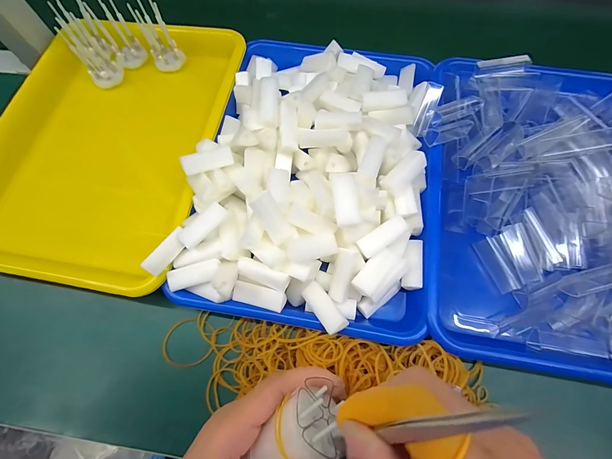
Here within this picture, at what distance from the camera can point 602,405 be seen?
29.8cm

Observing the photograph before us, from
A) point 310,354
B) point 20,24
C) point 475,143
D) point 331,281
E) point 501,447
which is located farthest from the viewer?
point 20,24

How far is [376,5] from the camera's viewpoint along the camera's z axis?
1.579 m

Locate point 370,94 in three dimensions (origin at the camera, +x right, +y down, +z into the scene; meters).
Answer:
(0.068, -0.144, 0.321)

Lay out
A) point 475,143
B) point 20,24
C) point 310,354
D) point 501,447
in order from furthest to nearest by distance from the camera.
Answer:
point 20,24 > point 475,143 > point 310,354 > point 501,447

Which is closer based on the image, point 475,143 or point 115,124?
point 475,143

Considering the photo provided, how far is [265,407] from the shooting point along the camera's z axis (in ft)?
0.574

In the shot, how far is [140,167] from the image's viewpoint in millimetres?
475

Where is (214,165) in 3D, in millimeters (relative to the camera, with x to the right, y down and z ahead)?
(-85, -59, 280)

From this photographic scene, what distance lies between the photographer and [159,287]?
268mm

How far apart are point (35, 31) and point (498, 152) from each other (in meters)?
0.563

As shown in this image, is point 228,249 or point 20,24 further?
point 20,24

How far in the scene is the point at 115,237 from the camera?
0.465 metres

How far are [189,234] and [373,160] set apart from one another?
0.582ft

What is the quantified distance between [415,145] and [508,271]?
0.505 ft

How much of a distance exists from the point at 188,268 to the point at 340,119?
0.203 metres

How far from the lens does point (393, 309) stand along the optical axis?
285mm

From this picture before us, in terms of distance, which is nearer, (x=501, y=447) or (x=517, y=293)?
(x=501, y=447)

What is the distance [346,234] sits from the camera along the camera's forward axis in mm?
262

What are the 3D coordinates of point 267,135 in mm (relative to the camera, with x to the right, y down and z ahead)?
(-35, -86, 276)

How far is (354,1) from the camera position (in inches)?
62.60

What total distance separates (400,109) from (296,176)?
13.1cm

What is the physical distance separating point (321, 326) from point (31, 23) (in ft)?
1.624
